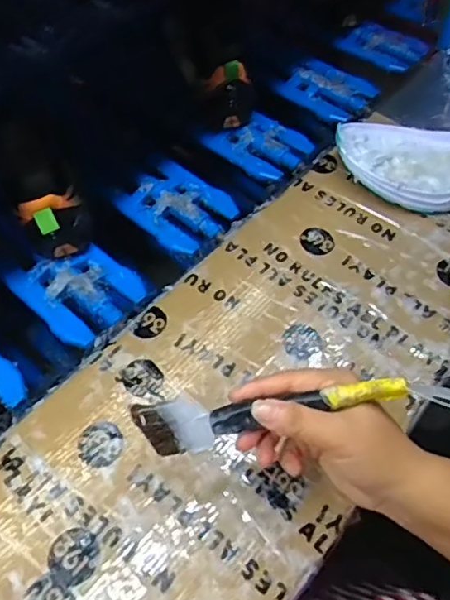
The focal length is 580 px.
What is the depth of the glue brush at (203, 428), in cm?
37.0
